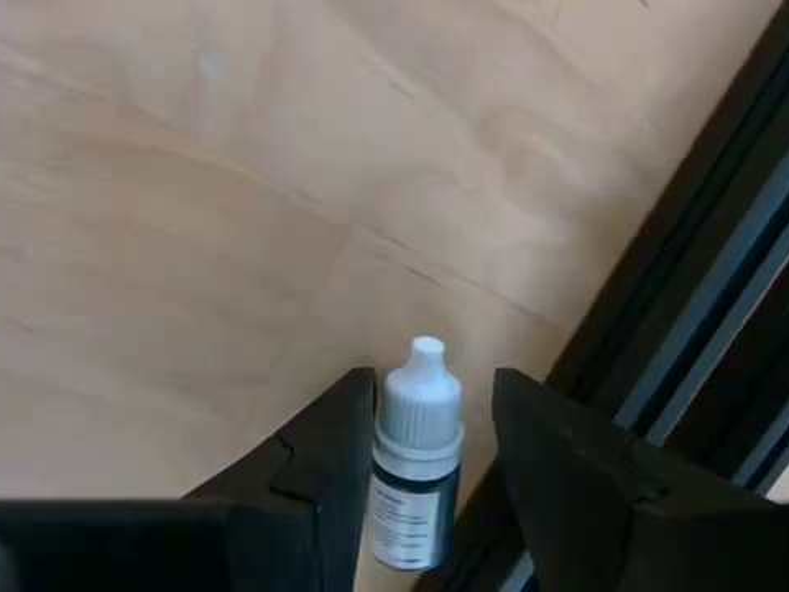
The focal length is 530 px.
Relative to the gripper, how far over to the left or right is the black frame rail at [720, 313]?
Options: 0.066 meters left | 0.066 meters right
0.066 meters right
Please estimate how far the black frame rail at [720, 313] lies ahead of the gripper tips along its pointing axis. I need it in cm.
1.4 centimeters
